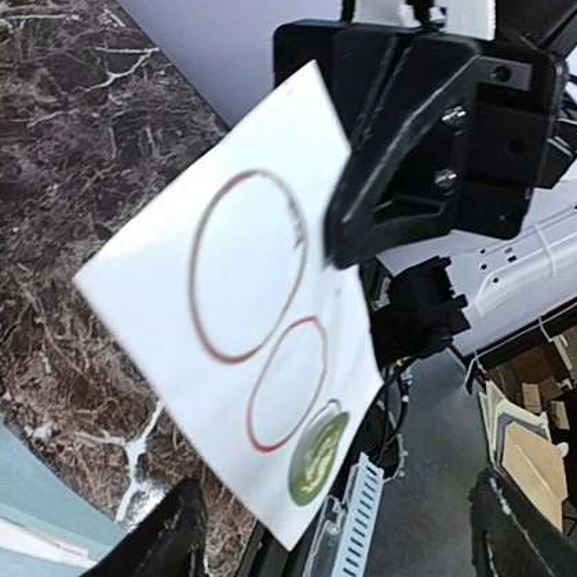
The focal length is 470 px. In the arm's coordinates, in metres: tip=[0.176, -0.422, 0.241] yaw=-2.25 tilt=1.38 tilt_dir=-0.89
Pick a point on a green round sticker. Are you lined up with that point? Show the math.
Green round sticker: pixel (317, 457)
Where the gripper would land if lowered vertically: (276, 516)
Offset right in the image ≈ 0.010 m
Offset up in the image ≈ 0.018 m
Image right, in the arm's axes = (cos(yaw), sin(yaw)) = (cos(-2.25), sin(-2.25)) = (-0.628, -0.778)
Image up, in the arm's axes = (-sin(yaw), cos(yaw)) = (0.778, -0.628)
Move = offset right × image right + offset up × image up = 0.010 × (-0.628, -0.778) + 0.018 × (0.778, -0.628) = (0.008, -0.019) m
Goal = tip + move = (0.176, -0.422) + (0.008, -0.019) = (0.184, -0.441) m
Distance to move = √(0.008² + (-0.019)²) = 0.021 m
Lined up (within 0.02 m)? 0.021 ≥ 0.02, so no
